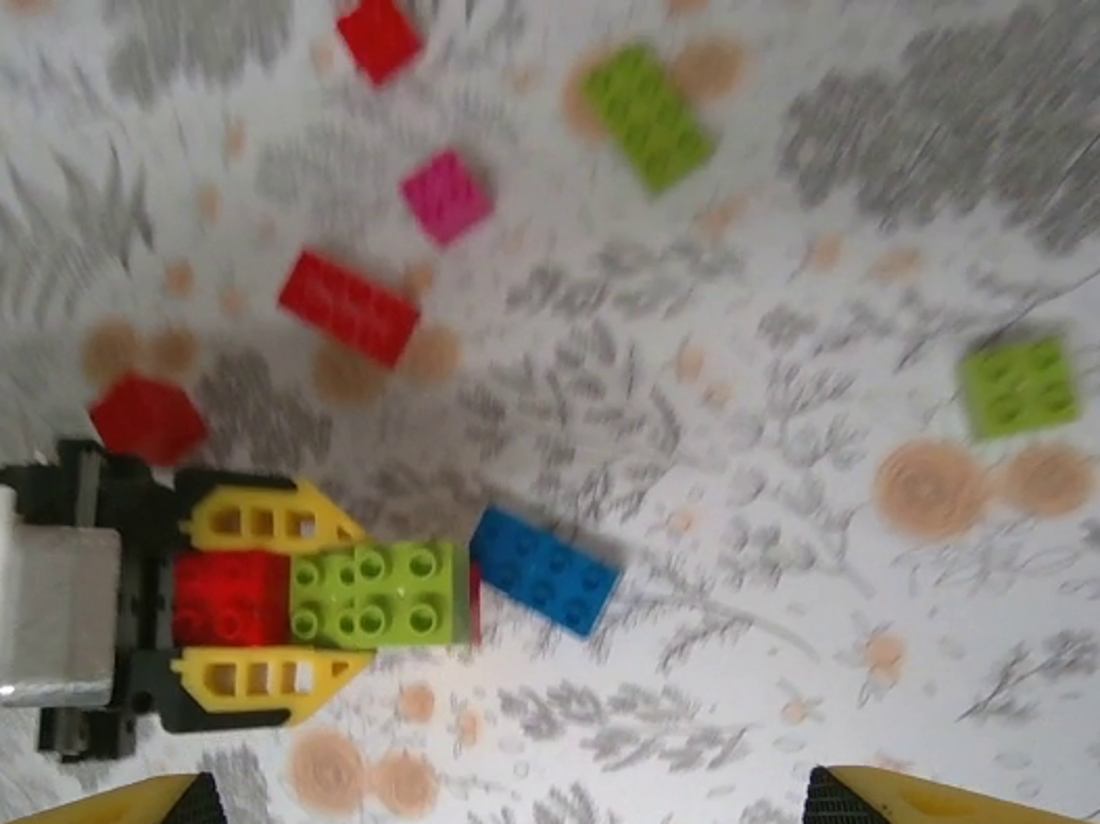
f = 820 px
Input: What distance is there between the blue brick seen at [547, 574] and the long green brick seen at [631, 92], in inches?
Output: Just about 8.3 in.
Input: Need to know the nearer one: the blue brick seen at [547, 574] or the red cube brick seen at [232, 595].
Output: That would be the red cube brick.
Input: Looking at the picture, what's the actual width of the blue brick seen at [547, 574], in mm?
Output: My estimate is 31 mm.
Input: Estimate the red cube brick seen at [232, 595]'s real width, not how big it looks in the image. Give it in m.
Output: That'd be about 0.036 m.
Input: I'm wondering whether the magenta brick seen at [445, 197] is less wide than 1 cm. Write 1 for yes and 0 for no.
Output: 0
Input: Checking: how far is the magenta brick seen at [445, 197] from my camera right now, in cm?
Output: Depth: 36.5 cm.
